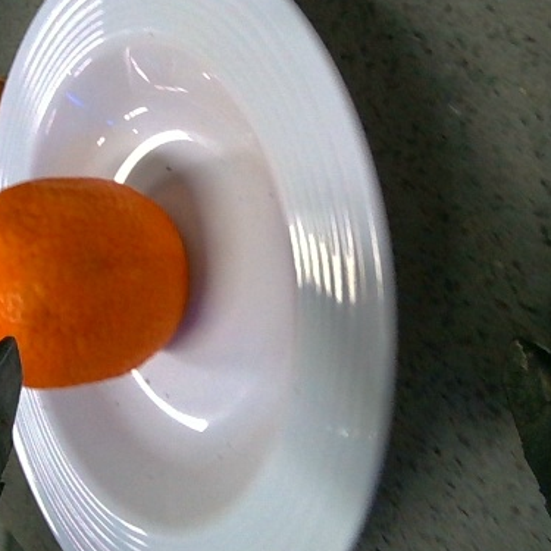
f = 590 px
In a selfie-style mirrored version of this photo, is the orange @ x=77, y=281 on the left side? No
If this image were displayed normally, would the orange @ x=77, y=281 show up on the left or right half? Left
